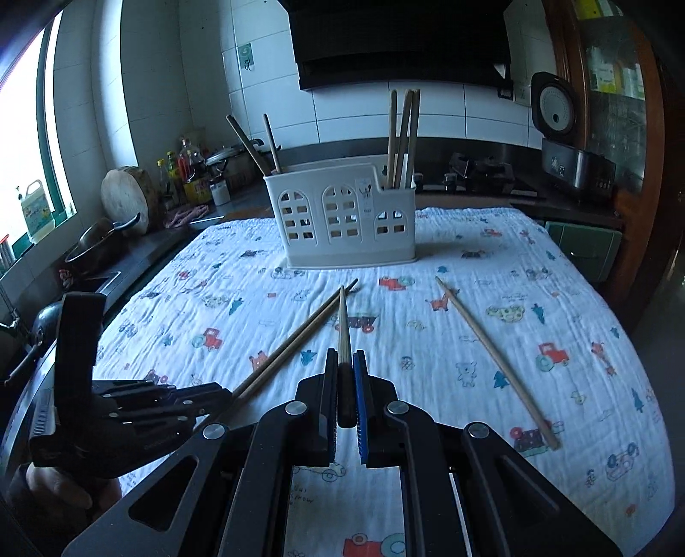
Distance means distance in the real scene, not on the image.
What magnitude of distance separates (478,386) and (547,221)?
0.689 m

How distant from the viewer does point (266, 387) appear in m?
0.227

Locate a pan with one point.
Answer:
[98, 245]

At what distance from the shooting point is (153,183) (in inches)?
31.02

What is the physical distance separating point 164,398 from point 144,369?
132mm

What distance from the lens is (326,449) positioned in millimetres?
62

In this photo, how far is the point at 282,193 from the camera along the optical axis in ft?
1.059

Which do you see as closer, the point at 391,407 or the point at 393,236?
the point at 391,407

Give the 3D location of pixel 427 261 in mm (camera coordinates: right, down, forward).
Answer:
(124, -43, 363)

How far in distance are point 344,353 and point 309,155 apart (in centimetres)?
115.5

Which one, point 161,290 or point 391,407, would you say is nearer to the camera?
point 391,407

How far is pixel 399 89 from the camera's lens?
855 mm

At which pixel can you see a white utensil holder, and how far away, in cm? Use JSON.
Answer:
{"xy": [349, 223], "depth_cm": 33.5}

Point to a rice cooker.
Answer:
(556, 107)

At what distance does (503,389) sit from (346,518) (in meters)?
0.163

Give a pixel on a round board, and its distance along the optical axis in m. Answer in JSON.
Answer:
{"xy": [126, 199], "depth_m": 0.686}

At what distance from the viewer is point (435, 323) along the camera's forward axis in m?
0.262

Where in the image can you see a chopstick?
(343, 320)

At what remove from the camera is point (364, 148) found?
3.381 ft

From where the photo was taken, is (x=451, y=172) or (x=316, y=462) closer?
(x=316, y=462)

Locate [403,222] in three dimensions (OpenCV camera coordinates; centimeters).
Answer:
(8.2, -9.1, 33.2)

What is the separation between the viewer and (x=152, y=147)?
31.17 inches
